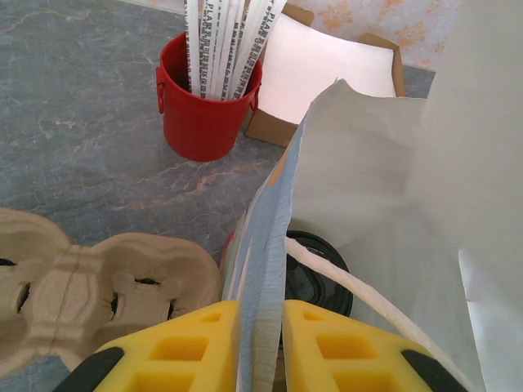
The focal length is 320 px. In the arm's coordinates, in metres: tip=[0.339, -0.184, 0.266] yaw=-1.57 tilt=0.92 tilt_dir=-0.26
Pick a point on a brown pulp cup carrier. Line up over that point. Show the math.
Brown pulp cup carrier: at (71, 298)
Where the gripper would land: (182, 334)
Error right in the image ~ -0.084 m
Error up in the image ~ 0.020 m
Image right, in the arm's axes = (cos(yaw), sin(yaw)) = (cos(-1.57), sin(-1.57)) = (0.001, -1.000)
Image up, in the arm's axes = (-sin(yaw), cos(yaw)) = (1.000, 0.001)
Move = error right * image right + error up * image up = -0.084 * (0.001, -1.000) + 0.020 * (1.000, 0.001) = (0.020, 0.084) m
Target = tip + move = (0.339, -0.184) + (0.020, 0.084) = (0.359, -0.100) m
Length of the move = sqrt(0.020**2 + 0.084**2) = 0.086 m
Lined up before moving (within 0.02 m)? 0.086 >= 0.02, so no
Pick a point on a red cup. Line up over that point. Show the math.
Red cup: at (200, 126)
Where the gripper would land: (182, 334)
Error right in the image ~ -0.006 m, after correcting for the viewing angle (in raw pixels, the point is right of the landing spot)
Error up in the image ~ 0.194 m
Image right, in the arm's axes = (cos(yaw), sin(yaw)) = (cos(-1.57), sin(-1.57)) = (0.001, -1.000)
Image up, in the arm's axes = (-sin(yaw), cos(yaw)) = (1.000, 0.001)
Move = error right * image right + error up * image up = -0.006 * (0.001, -1.000) + 0.194 * (1.000, 0.001) = (0.194, 0.006) m
Target = tip + move = (0.339, -0.184) + (0.194, 0.006) = (0.533, -0.178) m
Length of the move = sqrt(0.194**2 + 0.006**2) = 0.194 m
Lined up before moving (within 0.02 m)? 0.194 >= 0.02, so no
